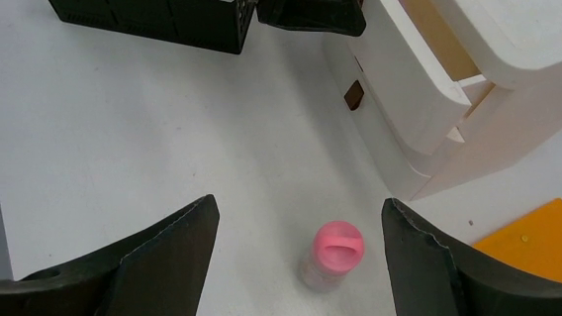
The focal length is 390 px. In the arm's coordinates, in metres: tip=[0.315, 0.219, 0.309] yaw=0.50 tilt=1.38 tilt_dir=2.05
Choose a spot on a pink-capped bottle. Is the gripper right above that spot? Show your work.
Pink-capped bottle: pixel (333, 256)
Where the gripper would land: (273, 310)
Gap right in the image ≈ 0.042 m
Gap up in the image ≈ 0.026 m
Image right, in the arm's axes = (cos(yaw), sin(yaw)) = (cos(0.50), sin(0.50)) = (0.878, 0.479)
Image up, in the arm's axes = (-sin(yaw), cos(yaw)) = (-0.479, 0.878)
Move = gap right × image right + gap up × image up = 0.042 × (0.878, 0.479) + 0.026 × (-0.479, 0.878) = (0.024, 0.043) m
New position = tip + move = (0.315, 0.219) + (0.024, 0.043) = (0.339, 0.262) m
Distance to move = √(0.024² + 0.043²) = 0.049 m
Lined up (within 0.02 m)? 0.049 ≥ 0.02, so no
